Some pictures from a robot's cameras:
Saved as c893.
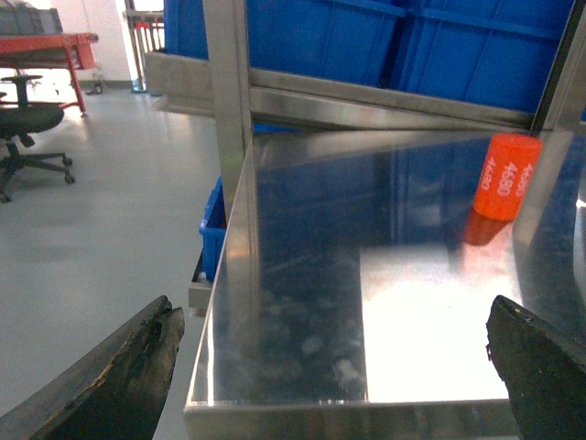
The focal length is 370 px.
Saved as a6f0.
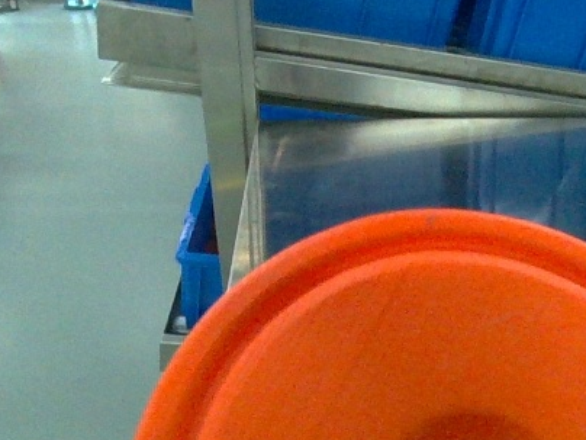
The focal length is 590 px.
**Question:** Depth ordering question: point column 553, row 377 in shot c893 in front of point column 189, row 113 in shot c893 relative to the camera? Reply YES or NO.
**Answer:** YES.

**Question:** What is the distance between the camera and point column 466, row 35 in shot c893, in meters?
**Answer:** It's about 0.695 m away.

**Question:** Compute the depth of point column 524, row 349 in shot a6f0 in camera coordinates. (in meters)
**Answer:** Close to 0.076 m.

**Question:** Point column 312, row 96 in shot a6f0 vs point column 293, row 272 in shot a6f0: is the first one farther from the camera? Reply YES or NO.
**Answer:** YES.

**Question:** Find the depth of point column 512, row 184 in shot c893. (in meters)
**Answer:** Around 0.375 m.

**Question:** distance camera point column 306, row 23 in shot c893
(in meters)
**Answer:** 0.722 m, roughly.

